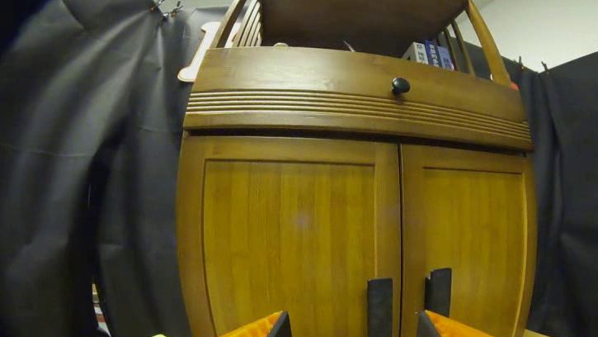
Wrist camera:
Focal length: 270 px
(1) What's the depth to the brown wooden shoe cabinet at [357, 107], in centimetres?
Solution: 32.6 centimetres.
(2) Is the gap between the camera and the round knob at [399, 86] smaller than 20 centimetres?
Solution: No.
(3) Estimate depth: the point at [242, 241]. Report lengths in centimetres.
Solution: 28.4 centimetres.
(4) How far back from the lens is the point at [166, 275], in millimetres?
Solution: 624 millimetres.
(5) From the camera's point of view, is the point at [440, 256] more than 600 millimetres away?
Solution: No.
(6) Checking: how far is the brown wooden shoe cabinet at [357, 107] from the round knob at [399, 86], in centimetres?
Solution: 6.8 centimetres.
